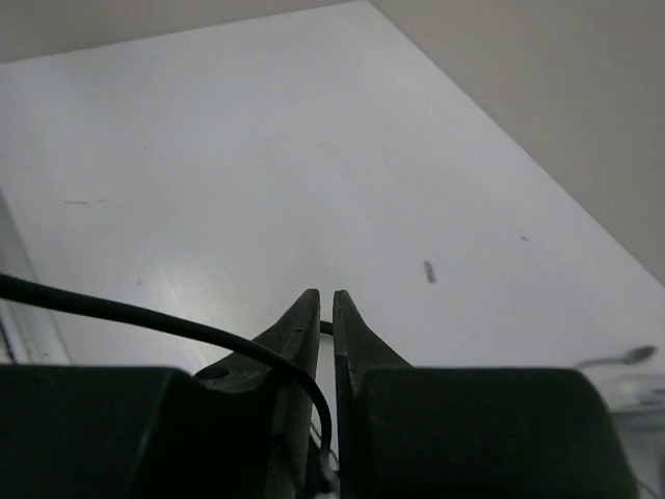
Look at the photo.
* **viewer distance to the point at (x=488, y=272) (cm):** 53.2
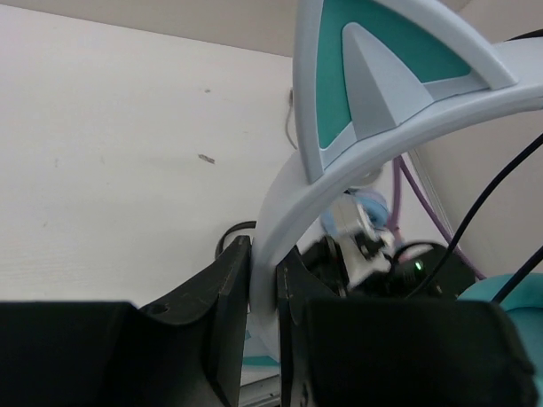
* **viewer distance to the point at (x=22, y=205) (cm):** 48.5
